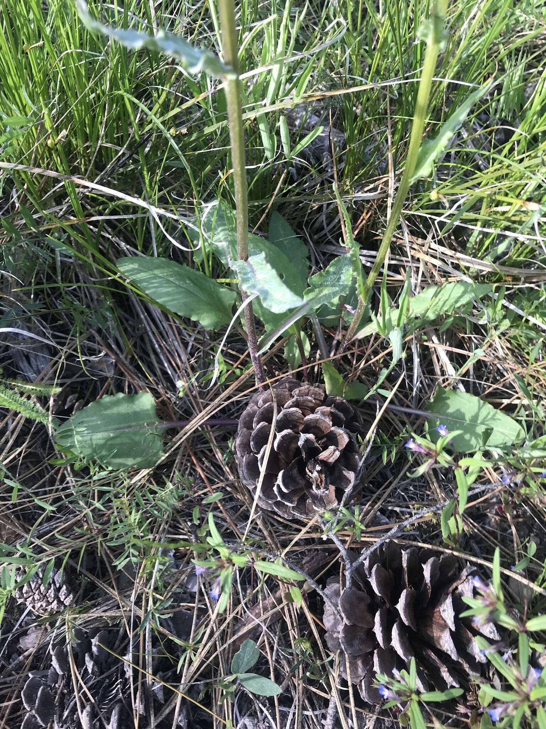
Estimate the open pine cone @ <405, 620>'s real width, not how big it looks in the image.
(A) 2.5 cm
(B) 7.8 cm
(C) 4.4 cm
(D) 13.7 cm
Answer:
B
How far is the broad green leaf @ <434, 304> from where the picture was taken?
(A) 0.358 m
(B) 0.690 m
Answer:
A
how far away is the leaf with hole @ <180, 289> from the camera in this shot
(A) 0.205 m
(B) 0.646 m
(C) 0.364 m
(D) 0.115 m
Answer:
C
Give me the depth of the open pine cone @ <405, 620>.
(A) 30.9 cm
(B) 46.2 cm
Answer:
A
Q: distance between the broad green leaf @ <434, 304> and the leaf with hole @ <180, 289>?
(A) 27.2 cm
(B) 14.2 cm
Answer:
B
